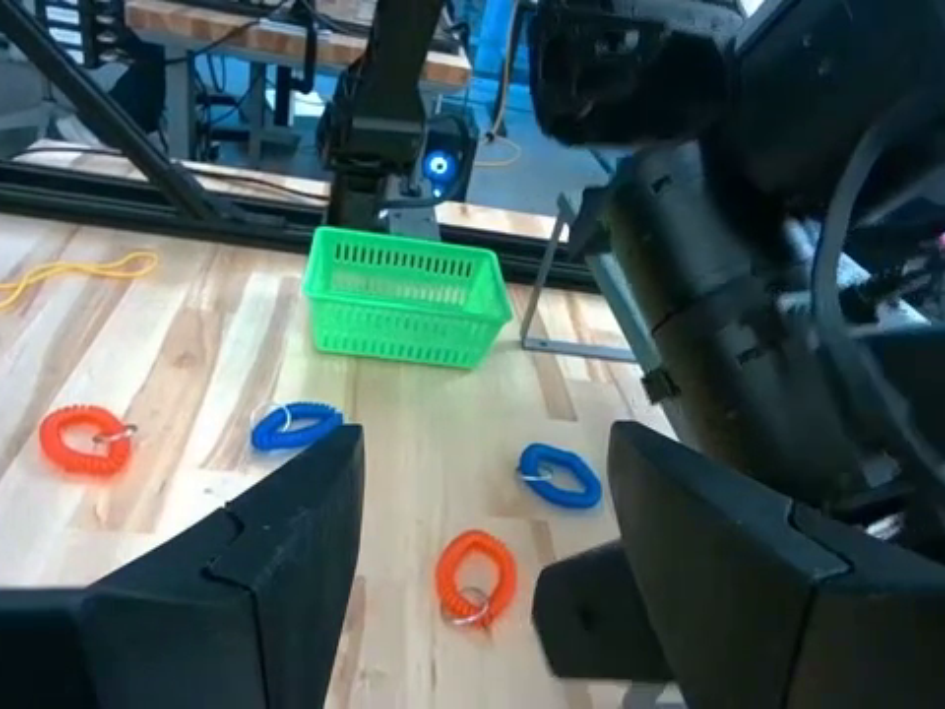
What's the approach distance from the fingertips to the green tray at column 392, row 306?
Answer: 34.4cm
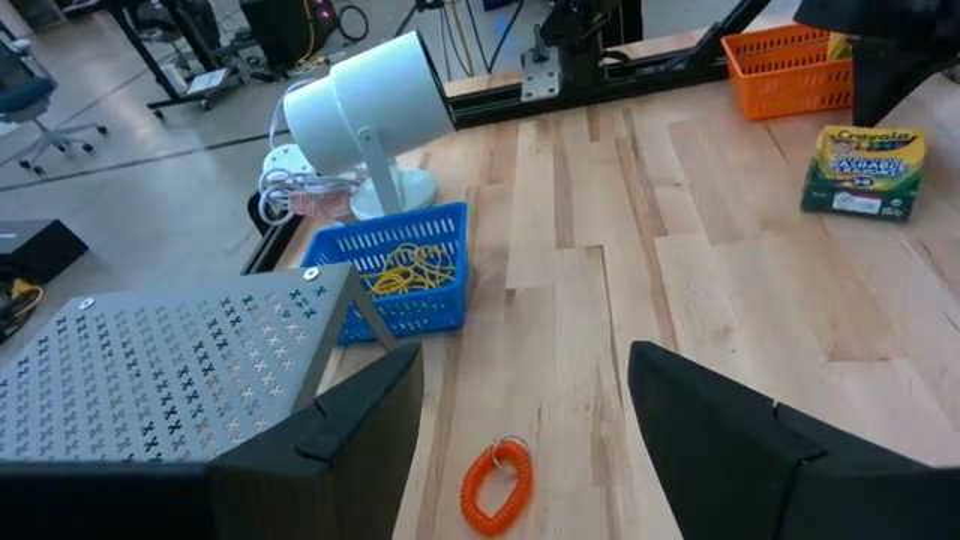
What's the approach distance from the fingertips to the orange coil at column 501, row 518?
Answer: 12.2cm
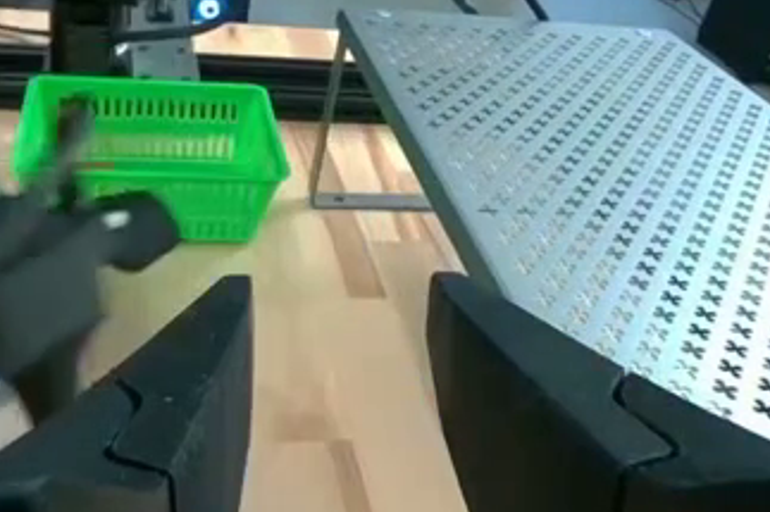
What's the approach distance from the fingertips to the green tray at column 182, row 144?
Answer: 41.3cm
